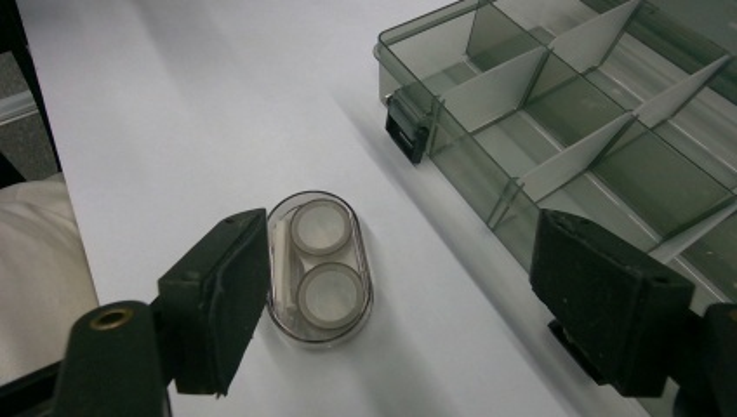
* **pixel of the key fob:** Not in the image.
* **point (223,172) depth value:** 193 mm.
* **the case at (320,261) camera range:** 156 mm.
